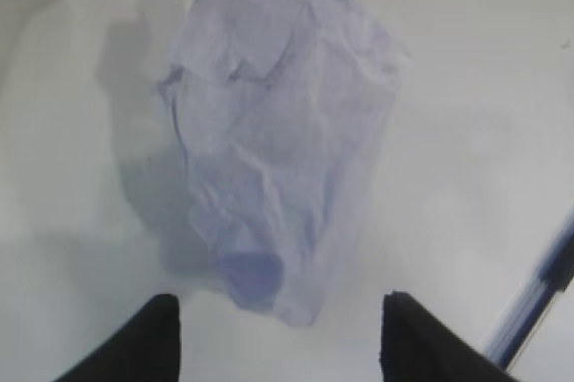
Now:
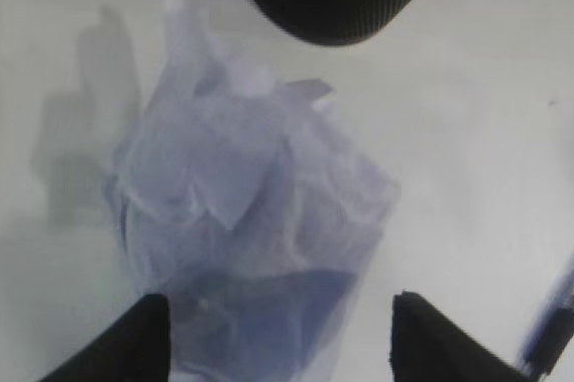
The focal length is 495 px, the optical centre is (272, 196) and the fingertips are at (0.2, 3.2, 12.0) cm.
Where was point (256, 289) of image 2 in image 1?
[285, 139]
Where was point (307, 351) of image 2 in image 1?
[330, 205]
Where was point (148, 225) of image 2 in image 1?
[195, 93]
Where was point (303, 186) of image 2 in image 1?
[323, 44]
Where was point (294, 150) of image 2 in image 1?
[315, 11]
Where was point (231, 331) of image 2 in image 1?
[264, 181]
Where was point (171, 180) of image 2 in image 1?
[215, 45]
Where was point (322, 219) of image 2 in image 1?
[341, 75]
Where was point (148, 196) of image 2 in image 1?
[197, 59]
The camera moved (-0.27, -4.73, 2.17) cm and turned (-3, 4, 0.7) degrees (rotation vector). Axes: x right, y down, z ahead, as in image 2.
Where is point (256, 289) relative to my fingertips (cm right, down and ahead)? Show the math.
Same point in image 1: (285, 139)
Lens distortion: small
Without the rotation = (285, 139) rotated by (3, -4, -0.7) degrees = (250, 113)
Shift in y = 113 - 289 = -176 px
Pixels from centre = 113 - 196 = -83 px
Depth = (focal length · move down - pixels from centre · move ahead) / shift = (495 · (-4.73) - (-83) · 2.17) / (-176) = (-2341.35 - (-180.11)) / (-176) = -2161.24 / (-176) = 12.3 cm
Right of the camera = (x - centre x) · depth / focal length = (256 - 272) · 12.3 / 495 = -0.4 cm
Down from the camera = (y - centre y) · depth / focal length = (289 - 196) · 12.3 / 495 = 2.3 cm
From the fingertips = (right, down, depth) - fingertips = (-0.4, 2.3, 12.3) - (0.2, 3.2, 12.0) = (-0.6, -0.9, 0.3) cm
If I closed now, would that point be between the fingertips? maybe
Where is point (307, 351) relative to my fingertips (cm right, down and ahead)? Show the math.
Same point in image 1: (330, 205)
Lens distortion: small
Without the rotation = (330, 205) rotated by (3, -4, -0.7) degrees = (295, 179)
Shift in y = 179 - 351 = -172 px
Pixels from centre = 179 - 196 = -17 px
Depth = (focal length · move down - pixels from centre · move ahead) / shift = (495 · (-4.73) - (-17) · 2.17) / (-172) = (-2341.35 - (-36.89)) / (-172) = -2304.46 / (-172) = 13.4 cm
Right of the camera = (x - centre x) · depth / focal length = (307 - 272) · 13.4 / 495 = 0.9 cm
Down from the camera = (y - centre y) · depth / focal length = (351 - 196) · 13.4 / 495 = 4.2 cm
From the fingertips = (right, down, depth) - fingertips = (0.9, 4.2, 13.4) - (0.2, 3.2, 12.0) = (0.7, 1.0, 1.4) cm
If I closed now, would that point be between the fingertips? maybe
